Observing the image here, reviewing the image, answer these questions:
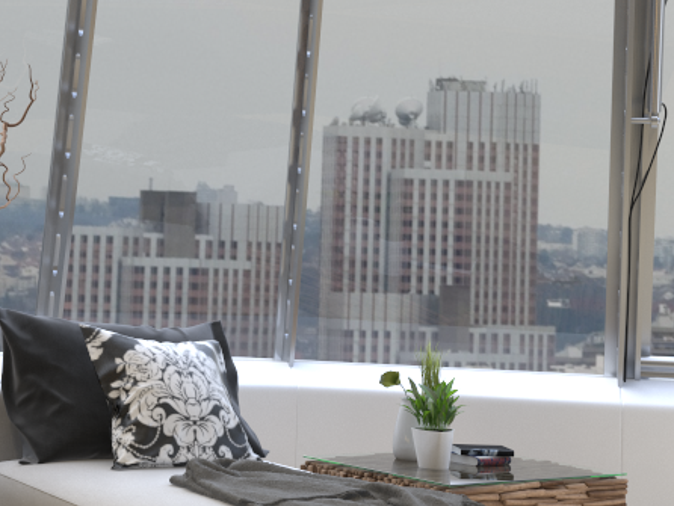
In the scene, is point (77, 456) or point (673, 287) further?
point (673, 287)

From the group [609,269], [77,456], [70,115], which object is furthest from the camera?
[609,269]

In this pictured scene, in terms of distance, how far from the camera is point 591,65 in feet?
21.7

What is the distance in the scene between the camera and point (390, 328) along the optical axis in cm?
710

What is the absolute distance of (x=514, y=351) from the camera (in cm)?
702

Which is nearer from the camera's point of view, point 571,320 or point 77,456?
point 77,456

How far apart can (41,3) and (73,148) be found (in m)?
0.71

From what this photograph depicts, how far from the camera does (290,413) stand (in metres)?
6.68

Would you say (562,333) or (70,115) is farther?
(562,333)

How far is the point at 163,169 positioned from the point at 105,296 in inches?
28.3

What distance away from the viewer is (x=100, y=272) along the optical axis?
673cm

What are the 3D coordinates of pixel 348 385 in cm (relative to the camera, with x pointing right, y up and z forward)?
(5, -66, 669)

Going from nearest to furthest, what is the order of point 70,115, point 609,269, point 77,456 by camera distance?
point 77,456, point 70,115, point 609,269

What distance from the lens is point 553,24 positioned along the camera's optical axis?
21.6ft

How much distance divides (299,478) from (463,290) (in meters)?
2.88

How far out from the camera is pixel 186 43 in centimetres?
656

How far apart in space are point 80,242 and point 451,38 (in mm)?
2103

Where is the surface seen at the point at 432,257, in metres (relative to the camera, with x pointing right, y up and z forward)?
(0.49, -0.02, 6.97)

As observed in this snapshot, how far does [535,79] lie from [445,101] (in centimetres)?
45

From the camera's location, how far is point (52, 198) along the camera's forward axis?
21.3 ft

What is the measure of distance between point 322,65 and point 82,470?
292 cm

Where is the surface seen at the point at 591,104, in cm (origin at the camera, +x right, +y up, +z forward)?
(123, 72, 665)

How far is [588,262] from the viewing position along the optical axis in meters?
6.84
